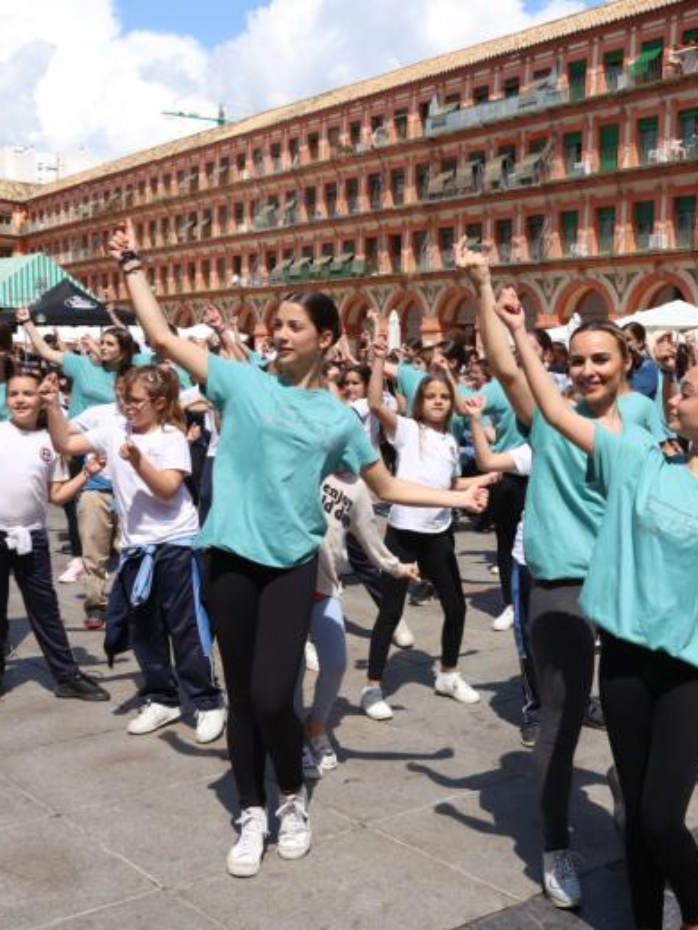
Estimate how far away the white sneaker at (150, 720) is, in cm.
530.5
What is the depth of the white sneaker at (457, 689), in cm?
592.4
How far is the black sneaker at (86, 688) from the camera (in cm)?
578.5
